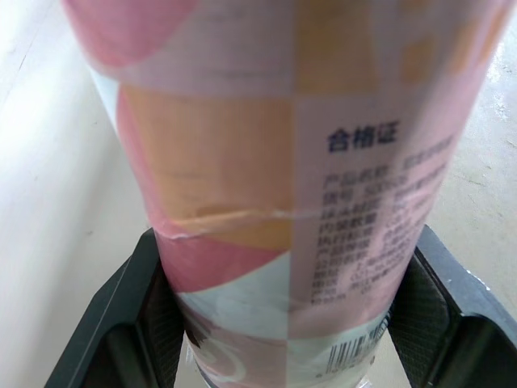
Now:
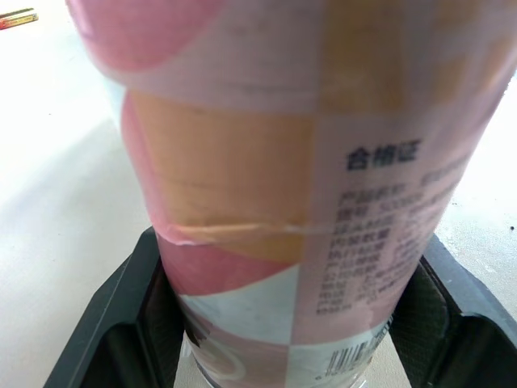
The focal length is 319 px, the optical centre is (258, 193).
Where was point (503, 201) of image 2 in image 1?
out of view
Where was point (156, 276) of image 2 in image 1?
on the gripper
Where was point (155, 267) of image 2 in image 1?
on the gripper
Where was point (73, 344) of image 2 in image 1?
on the gripper
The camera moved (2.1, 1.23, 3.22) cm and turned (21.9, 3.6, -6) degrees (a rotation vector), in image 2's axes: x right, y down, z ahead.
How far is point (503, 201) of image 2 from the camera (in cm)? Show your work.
In image 1: out of view, so can't triangulate
Depth ≈ 13.3 cm
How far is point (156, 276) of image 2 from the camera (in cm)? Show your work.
In image 1: it moves with the camera, so can't triangulate
Depth ≈ 6.3 cm
